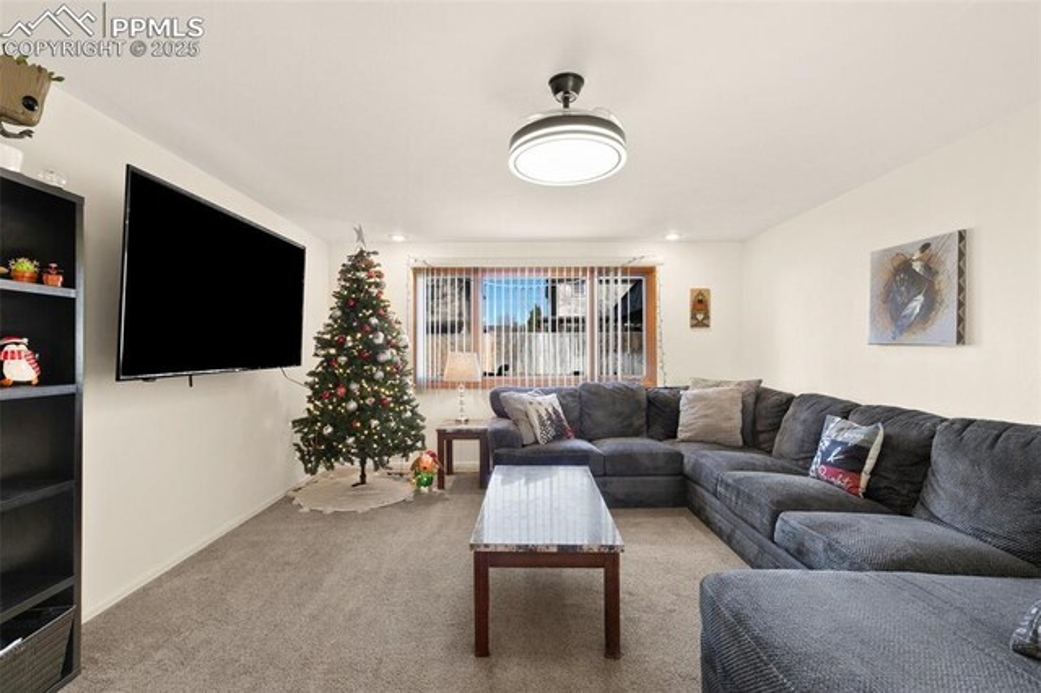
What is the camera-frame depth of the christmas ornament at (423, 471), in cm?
417.6
